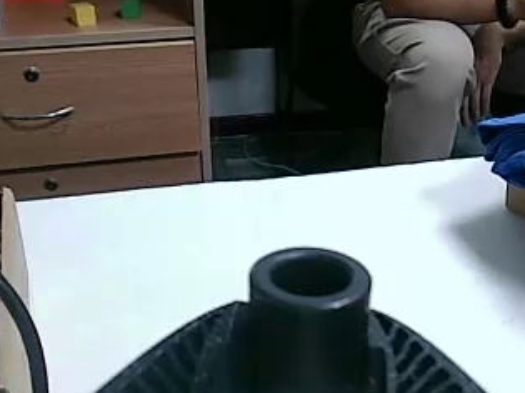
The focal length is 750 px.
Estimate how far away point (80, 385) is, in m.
0.31
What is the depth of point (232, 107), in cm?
179.8
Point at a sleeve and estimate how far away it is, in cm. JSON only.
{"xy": [305, 375], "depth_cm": 12.1}
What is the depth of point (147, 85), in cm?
105.9
